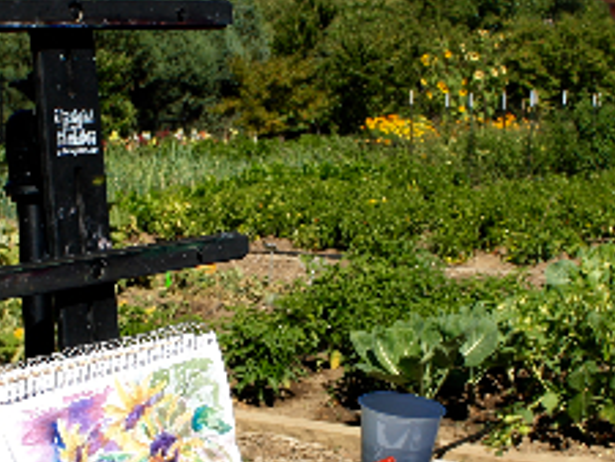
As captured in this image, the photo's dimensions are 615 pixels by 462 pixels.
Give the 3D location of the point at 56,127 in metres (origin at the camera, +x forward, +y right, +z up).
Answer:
(1.65, -0.39, 0.16)

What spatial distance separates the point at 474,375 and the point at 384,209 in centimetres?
463

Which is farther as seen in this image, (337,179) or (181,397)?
(337,179)

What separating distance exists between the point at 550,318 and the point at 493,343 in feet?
0.95

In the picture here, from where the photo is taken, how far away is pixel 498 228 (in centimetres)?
887

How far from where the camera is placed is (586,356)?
4.39 metres

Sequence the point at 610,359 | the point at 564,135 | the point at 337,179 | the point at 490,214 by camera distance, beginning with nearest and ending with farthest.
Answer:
the point at 610,359
the point at 490,214
the point at 337,179
the point at 564,135

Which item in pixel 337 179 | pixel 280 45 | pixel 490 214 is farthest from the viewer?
pixel 280 45

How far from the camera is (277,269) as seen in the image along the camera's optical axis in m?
7.98

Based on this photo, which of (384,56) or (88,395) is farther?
(384,56)

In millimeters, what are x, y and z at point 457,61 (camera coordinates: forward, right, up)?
(17615, 2507, 2813)

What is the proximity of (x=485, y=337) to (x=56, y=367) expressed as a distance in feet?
10.8

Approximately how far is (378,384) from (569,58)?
21.4 metres

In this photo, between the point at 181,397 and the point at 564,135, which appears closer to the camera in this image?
the point at 181,397

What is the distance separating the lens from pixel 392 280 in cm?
544

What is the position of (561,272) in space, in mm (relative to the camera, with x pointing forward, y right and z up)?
(5247, 1271, -208)

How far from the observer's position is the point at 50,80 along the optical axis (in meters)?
1.64

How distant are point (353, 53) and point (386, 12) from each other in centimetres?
838

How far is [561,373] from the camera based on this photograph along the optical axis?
176 inches

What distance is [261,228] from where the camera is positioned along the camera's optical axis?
366 inches

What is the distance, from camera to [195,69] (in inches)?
886

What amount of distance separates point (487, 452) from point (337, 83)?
17717mm

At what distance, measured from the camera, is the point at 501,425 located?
447cm
